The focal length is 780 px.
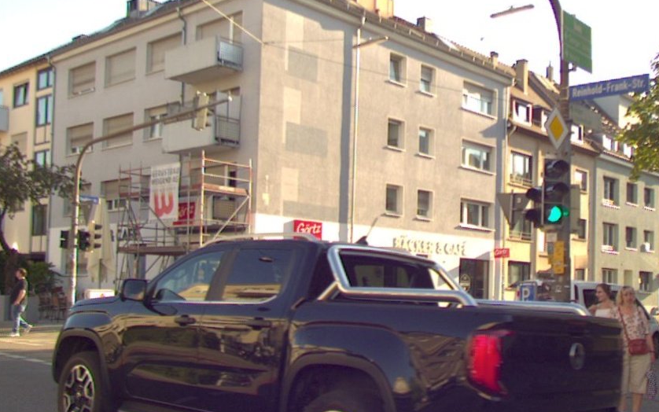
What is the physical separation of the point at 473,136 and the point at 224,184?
1413 centimetres

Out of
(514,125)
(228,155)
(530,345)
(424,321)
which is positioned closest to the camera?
(530,345)

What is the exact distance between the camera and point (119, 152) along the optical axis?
35.5 m

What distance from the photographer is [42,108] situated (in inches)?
1673

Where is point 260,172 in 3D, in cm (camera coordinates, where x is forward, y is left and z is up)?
(2880, 246, 116)

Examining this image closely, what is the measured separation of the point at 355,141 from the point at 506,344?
28.4 metres

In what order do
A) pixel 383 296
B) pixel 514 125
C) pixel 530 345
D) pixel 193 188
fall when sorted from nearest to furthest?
pixel 530 345, pixel 383 296, pixel 193 188, pixel 514 125

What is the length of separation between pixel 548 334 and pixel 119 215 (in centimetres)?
3288

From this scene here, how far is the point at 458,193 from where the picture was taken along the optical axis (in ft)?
123

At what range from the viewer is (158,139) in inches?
1314

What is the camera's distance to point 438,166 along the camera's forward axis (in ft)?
119

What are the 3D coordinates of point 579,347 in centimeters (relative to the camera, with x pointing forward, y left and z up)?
(378, -124, -68)

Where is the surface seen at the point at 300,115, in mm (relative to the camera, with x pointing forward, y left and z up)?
(30356, 1092, 3336)

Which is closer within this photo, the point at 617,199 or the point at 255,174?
the point at 255,174

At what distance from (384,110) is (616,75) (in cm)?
2450

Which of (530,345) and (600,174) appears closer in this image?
(530,345)

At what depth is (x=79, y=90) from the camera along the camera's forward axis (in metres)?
39.1

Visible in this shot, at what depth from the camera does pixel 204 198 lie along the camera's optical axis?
28.5m

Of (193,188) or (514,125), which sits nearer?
(193,188)

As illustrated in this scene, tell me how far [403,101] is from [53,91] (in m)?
17.9

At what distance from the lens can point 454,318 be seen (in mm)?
4273

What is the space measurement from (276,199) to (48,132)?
1732 cm

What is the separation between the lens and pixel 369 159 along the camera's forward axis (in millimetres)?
32983
